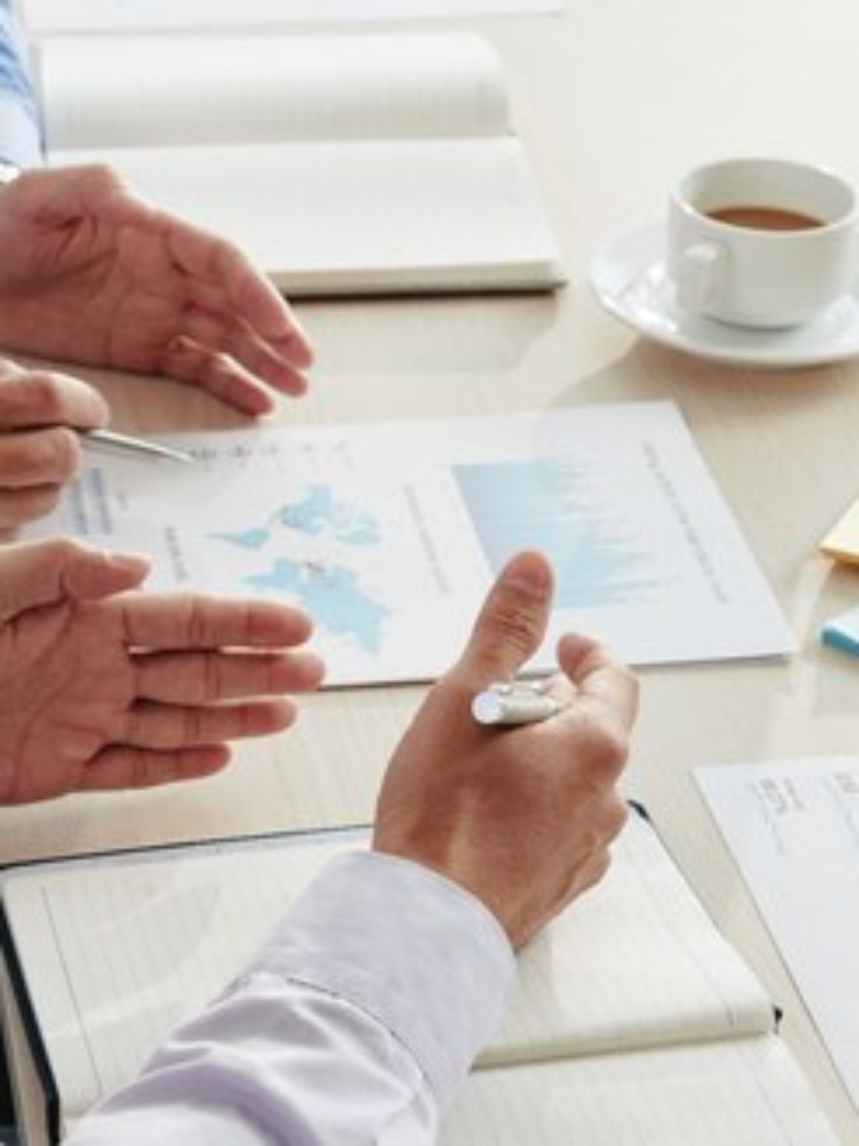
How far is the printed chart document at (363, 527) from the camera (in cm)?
128.0
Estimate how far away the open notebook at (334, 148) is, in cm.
162.0
